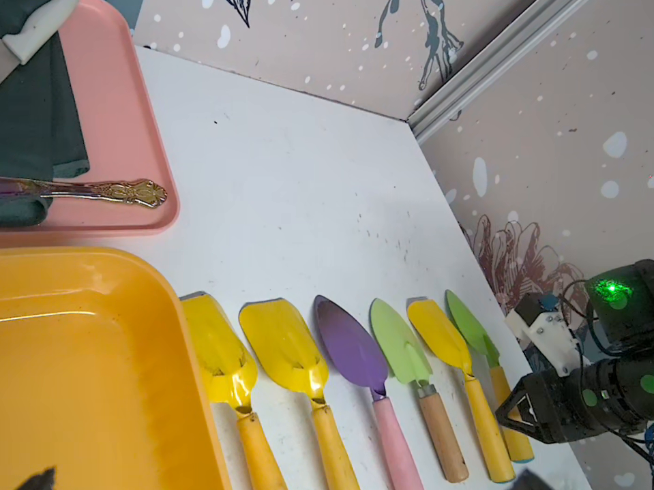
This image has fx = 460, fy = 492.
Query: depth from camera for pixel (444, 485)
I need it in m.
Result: Roughly 0.48 meters from the viewpoint.
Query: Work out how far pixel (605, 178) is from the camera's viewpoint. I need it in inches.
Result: I'd say 28 inches.
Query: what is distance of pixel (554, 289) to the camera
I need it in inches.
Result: Its depth is about 30 inches.
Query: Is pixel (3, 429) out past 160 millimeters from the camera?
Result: yes
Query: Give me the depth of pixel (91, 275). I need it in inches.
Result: 11 inches, roughly.
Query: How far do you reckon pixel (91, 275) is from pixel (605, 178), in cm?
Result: About 71 centimeters.
